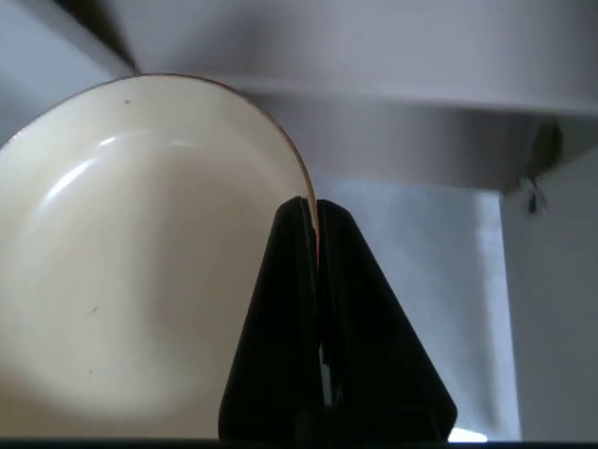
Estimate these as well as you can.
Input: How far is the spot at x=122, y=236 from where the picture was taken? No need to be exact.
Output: 0.15 metres.
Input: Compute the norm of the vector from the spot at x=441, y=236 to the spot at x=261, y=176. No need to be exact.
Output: 0.58 metres.
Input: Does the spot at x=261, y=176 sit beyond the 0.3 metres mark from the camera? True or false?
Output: False.
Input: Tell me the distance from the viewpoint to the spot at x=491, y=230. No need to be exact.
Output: 0.66 metres.
